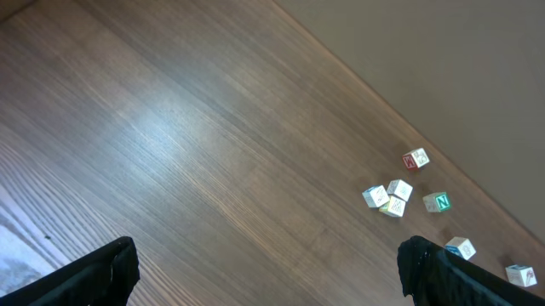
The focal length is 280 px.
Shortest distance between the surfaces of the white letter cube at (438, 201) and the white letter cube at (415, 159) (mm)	55 mm
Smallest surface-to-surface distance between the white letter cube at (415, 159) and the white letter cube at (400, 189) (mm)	40 mm
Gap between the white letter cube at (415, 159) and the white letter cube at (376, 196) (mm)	84 mm
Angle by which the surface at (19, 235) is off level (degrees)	0 deg
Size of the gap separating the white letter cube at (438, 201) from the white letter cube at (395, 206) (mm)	66 mm
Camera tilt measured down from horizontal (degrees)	72 deg
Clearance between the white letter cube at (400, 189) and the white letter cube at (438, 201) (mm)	48 mm
